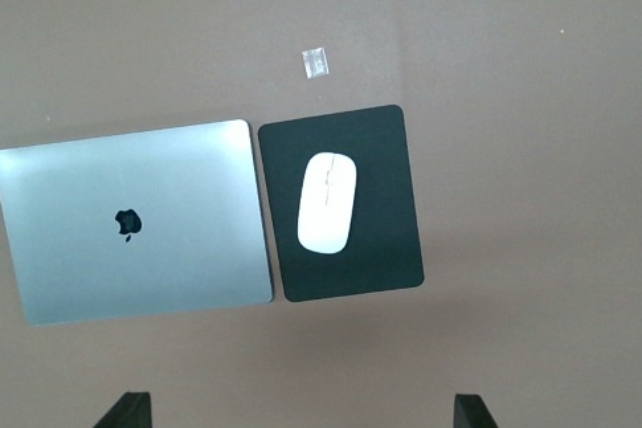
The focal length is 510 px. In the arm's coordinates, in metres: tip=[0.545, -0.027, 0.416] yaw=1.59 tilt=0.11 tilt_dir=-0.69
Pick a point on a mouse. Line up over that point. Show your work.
Mouse: pixel (328, 203)
Where the gripper would land: (352, 206)
Gap right in the picture ~ -0.027 m
Gap up in the picture ~ 0.004 m
Picture right, in the arm's axes = (cos(yaw), sin(yaw)) = (cos(1.59), sin(1.59)) = (-0.019, 1.000)
Picture up, in the arm's axes = (-sin(yaw), cos(yaw)) = (-1.000, -0.019)
Move = gap right * picture right + gap up * picture up = -0.027 * (-0.019, 1.000) + 0.004 * (-1.000, -0.019) = (-0.003, -0.027) m
Target = tip + move = (0.545, -0.027) + (-0.003, -0.027) = (0.542, -0.054) m
Distance to move = sqrt((-0.003)**2 + (-0.027)**2) = 0.027 m
Already lined up (within 0.02 m)? 0.027 >= 0.02, so no
